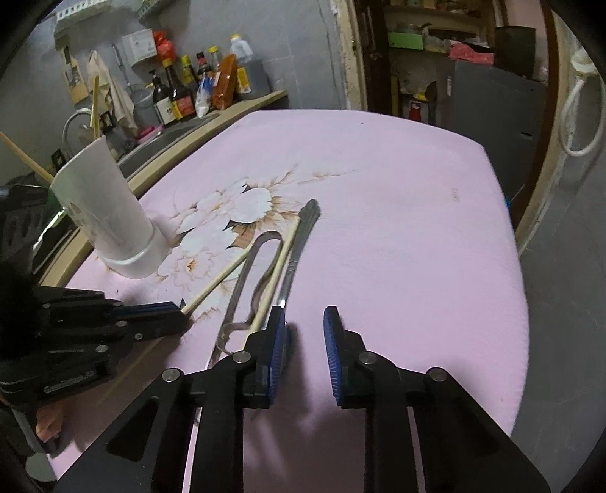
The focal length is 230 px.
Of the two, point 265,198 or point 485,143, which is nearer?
point 265,198

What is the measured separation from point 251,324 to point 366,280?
0.256 feet

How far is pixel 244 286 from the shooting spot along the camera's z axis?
0.160 meters

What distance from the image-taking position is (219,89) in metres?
0.578

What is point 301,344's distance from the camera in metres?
0.125

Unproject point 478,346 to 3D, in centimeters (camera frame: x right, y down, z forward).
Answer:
(10.3, 5.4, 9.7)

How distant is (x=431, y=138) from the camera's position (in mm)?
257

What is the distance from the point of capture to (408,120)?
304 millimetres

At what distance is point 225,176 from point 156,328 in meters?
0.206

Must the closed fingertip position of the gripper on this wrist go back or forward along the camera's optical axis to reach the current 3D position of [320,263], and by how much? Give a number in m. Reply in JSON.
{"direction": "forward", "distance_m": 0.031}

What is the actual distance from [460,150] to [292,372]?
0.318 meters

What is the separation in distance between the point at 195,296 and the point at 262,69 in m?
0.737

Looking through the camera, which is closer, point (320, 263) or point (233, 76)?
point (320, 263)

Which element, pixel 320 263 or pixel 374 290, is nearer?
pixel 374 290

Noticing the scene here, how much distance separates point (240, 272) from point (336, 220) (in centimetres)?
8.4

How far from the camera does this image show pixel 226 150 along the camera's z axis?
1.084ft

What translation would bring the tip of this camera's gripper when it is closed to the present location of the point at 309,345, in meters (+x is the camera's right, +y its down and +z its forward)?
(0.004, 0.015, -0.005)

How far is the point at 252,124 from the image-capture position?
38.8cm

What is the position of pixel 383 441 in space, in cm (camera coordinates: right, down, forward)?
(2.1, 4.8, 4.3)

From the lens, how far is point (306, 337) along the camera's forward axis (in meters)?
0.127

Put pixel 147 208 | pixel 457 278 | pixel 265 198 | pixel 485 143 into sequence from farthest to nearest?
pixel 485 143
pixel 147 208
pixel 265 198
pixel 457 278

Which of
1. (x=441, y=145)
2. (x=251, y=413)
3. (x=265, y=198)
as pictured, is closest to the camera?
(x=251, y=413)

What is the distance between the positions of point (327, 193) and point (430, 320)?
14.2 cm

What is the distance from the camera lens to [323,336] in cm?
12.6

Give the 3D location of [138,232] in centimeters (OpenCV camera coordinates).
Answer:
(-14.5, -1.9, 17.1)

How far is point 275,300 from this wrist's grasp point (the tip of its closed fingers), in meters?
0.026

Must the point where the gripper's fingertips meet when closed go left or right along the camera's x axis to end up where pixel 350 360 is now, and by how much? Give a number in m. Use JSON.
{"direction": "right", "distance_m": 0.017}
